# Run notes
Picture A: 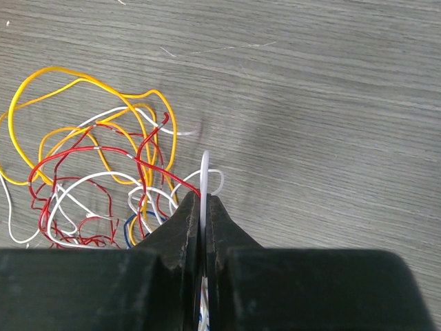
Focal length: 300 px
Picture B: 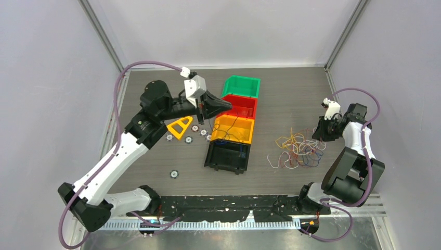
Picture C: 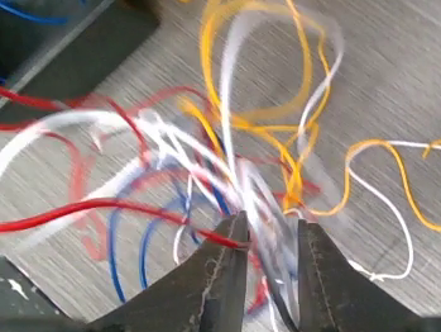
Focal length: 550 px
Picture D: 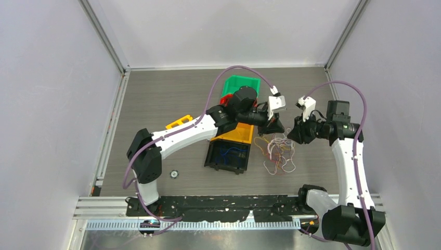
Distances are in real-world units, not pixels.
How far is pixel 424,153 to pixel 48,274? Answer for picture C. 25.5 cm
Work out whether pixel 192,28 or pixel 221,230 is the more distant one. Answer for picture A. pixel 192,28
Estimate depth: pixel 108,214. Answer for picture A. 24.9 cm
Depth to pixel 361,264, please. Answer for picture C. 31.0 cm
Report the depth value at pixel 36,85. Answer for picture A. 23.0 cm
